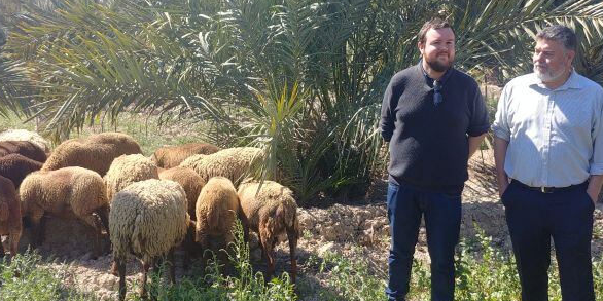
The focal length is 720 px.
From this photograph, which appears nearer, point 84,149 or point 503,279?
point 503,279

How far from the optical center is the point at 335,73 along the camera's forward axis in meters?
7.29

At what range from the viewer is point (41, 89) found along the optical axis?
6.91 meters

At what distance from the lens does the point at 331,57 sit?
7071mm

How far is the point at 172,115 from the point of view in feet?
22.6

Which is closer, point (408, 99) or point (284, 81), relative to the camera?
point (408, 99)

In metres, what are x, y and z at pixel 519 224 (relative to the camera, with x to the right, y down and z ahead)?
(1.27, 0.43, 4.21)

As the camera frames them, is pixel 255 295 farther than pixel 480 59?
No

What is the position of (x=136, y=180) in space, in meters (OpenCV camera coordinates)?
(-1.37, 0.25, 5.95)

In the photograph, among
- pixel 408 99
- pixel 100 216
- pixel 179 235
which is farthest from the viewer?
pixel 100 216

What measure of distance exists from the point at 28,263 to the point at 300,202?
9.33 feet

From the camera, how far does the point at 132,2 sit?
8.15m

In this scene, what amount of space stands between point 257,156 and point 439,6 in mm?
2820

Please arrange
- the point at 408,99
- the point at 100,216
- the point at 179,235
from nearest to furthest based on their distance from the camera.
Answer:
1. the point at 408,99
2. the point at 179,235
3. the point at 100,216

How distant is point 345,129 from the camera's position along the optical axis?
6.28m

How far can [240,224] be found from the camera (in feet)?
17.5

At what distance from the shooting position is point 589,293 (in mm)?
4150

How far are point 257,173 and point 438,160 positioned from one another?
193 cm

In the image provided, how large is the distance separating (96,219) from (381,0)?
11.4 feet

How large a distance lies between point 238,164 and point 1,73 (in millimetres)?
3242

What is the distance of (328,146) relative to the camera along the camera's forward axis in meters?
6.97

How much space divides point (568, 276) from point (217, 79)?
3.83 meters

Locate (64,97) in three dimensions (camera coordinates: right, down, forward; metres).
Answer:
(-2.16, -0.49, 6.54)
